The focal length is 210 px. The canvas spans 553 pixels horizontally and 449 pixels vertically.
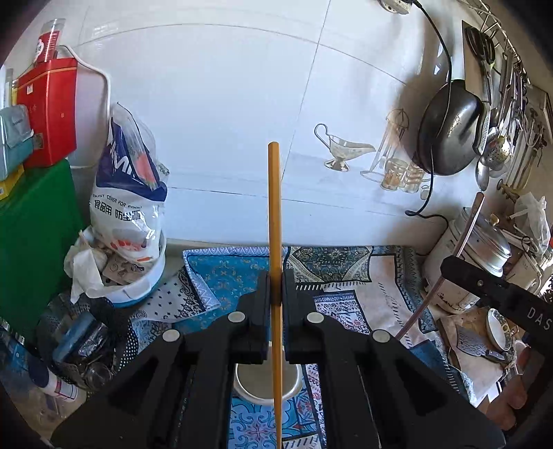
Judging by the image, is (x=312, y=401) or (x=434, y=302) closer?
(x=312, y=401)

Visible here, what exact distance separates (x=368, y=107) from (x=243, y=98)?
0.219 meters

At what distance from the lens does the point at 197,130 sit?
0.308 m

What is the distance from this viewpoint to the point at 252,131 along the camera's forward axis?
1.068 ft

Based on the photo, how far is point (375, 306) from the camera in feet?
1.502

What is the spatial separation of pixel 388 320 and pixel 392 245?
22.6 cm

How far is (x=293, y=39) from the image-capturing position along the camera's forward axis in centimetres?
23.6

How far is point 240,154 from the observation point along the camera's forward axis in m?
0.348

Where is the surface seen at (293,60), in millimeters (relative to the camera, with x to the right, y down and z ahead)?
(26, -251, 259)

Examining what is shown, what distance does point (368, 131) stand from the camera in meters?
0.347

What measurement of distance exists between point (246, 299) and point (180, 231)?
383 mm

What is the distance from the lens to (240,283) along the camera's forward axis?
1.447 feet

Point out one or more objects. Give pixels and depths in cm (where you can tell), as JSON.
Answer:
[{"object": "green board", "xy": [31, 241]}, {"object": "red box", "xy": [48, 110]}, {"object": "cleaver", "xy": [470, 341]}, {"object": "yellow chopstick", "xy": [274, 207], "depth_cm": 11.8}, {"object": "black wok", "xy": [449, 127]}, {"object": "white cup", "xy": [257, 388], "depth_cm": 21.2}]

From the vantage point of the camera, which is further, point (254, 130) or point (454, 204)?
point (454, 204)

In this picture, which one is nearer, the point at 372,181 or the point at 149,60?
the point at 149,60

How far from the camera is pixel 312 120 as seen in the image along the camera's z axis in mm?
327

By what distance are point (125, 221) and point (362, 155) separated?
42.6 centimetres

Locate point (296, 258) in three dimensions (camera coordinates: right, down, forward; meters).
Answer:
(0.046, 0.086, 0.498)
